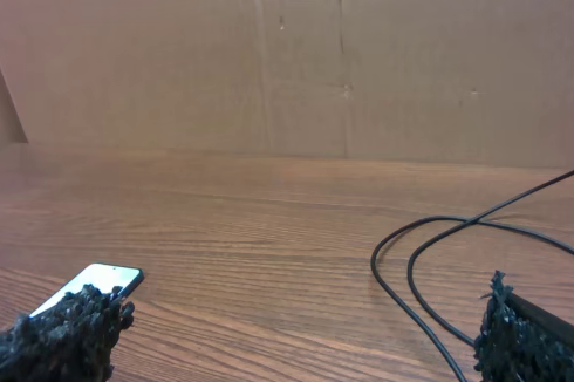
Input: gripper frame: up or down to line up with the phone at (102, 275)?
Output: Down
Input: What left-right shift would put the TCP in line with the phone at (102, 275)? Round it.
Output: Left by 22 cm
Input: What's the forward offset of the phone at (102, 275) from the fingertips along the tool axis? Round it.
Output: Approx. 25 cm
